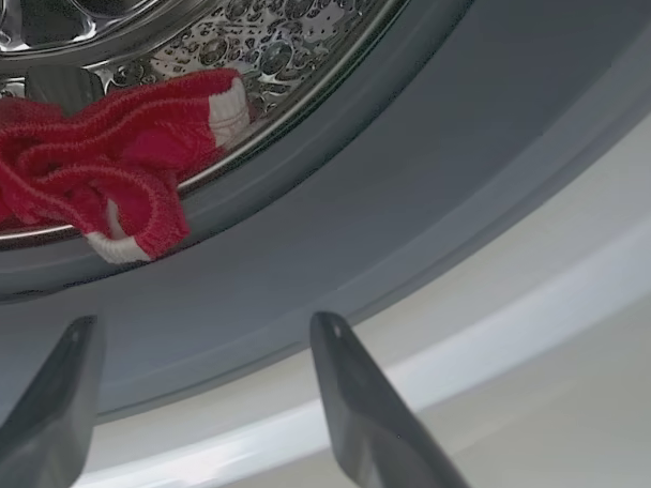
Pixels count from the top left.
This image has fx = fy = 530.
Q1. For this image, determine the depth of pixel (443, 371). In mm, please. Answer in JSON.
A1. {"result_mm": 205}

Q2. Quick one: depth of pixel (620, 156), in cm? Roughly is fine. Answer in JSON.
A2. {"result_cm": 14}

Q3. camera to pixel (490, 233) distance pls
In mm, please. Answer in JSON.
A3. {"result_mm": 126}

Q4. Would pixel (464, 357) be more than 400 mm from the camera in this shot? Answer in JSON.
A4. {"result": false}

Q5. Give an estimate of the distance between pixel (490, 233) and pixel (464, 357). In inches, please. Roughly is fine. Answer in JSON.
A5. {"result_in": 3}

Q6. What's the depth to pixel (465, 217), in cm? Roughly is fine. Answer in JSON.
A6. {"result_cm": 12}

